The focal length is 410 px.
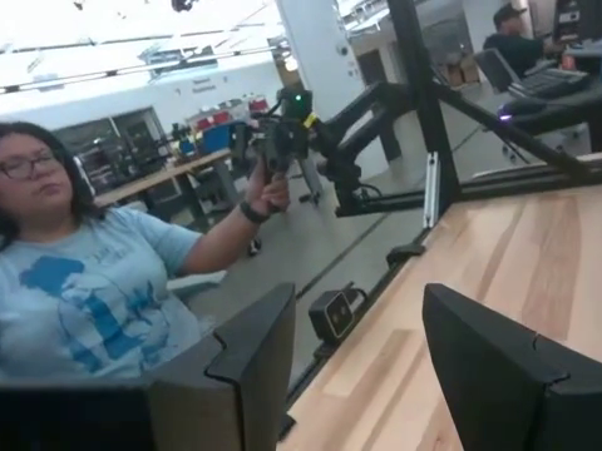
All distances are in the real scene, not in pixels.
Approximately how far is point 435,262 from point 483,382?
54.3cm

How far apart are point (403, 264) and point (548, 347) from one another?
1.862 ft

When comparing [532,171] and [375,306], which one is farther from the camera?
[532,171]

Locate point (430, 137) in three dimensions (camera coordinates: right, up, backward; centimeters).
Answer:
(24.9, 16.9, -76.8)

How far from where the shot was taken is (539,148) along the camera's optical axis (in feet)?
2.21

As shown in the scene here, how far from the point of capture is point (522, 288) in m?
0.46

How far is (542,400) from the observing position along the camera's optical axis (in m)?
0.06

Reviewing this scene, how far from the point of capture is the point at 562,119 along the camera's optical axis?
0.99m

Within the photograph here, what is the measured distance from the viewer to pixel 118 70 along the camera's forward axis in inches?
176.06

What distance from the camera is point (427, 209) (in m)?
0.74

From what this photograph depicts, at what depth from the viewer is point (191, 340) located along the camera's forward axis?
0.86m

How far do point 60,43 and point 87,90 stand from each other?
49.6 centimetres

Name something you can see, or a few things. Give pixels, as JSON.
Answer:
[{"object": "light blue T-shirt", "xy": [84, 312]}]

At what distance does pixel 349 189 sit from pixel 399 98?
9.09 inches

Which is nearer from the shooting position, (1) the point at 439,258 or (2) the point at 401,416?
(2) the point at 401,416

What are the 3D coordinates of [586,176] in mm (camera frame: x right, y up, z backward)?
(473, 82, -648)

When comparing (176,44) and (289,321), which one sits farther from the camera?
(176,44)

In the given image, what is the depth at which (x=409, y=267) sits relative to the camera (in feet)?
1.98
